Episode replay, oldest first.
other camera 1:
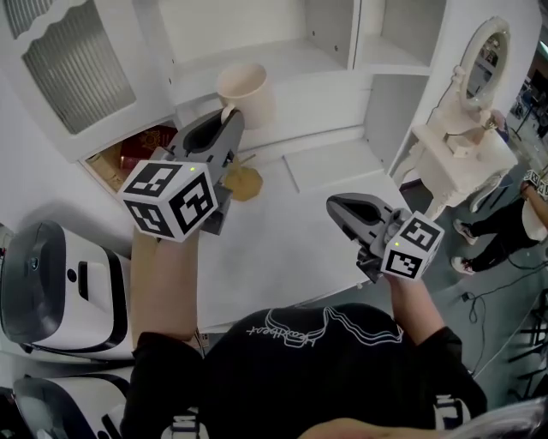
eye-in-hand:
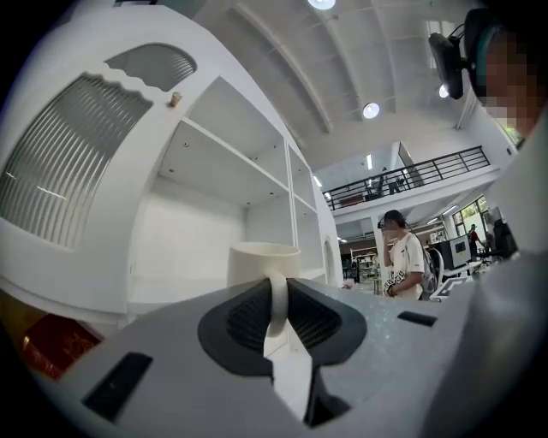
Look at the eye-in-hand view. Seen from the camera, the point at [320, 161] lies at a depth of 4.77 m.
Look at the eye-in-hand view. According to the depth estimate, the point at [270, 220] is 0.49 m from the camera.
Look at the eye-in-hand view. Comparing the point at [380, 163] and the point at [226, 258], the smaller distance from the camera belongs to the point at [226, 258].
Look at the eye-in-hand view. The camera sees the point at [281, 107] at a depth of 3.51 m.
